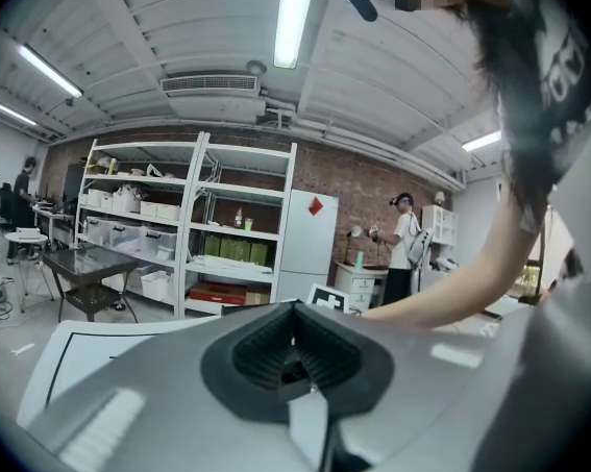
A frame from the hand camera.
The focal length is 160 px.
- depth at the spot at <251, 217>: 2.07 m
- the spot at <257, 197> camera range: 1.70 m
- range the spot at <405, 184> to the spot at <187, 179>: 3.45 m
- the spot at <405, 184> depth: 2.56 m
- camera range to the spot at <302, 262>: 1.63 m
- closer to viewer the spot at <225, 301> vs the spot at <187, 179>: the spot at <187, 179>
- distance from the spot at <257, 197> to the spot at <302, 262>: 0.87 m
